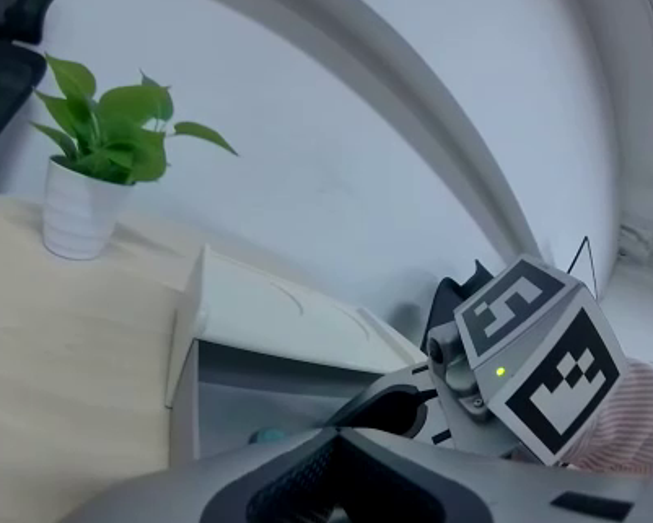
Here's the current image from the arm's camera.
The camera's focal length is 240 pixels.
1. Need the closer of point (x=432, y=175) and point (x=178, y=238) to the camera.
point (x=178, y=238)
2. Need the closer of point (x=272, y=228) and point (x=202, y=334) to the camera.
point (x=202, y=334)
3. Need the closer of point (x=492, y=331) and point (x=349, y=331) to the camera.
point (x=492, y=331)
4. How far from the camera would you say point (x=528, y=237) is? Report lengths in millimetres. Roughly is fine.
1117 mm
